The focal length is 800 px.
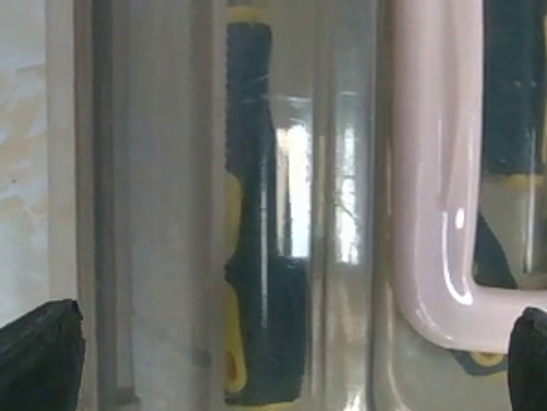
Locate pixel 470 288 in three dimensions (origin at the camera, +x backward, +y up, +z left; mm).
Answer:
(-170, -18, -42)

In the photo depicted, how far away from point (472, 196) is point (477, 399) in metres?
0.048

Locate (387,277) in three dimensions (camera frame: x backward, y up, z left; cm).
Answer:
(-17.1, -1.6, -2.5)

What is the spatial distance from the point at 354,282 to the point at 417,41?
0.052 m

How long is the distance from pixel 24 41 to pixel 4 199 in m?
0.068

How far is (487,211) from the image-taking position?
0.175 metres

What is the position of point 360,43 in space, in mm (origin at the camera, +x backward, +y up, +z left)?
(-166, 34, -18)

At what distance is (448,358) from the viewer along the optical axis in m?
0.176

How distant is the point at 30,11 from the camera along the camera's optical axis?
34.0 centimetres

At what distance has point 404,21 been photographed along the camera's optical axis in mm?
164

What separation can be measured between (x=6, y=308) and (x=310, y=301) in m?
0.216

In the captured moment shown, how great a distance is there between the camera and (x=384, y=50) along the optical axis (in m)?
0.167

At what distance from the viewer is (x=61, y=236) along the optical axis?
350mm

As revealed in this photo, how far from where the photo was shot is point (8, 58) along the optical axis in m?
0.338

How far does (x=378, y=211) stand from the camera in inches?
6.69

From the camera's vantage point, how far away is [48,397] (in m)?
0.131

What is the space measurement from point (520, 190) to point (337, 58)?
0.051 m

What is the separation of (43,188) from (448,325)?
0.226 meters
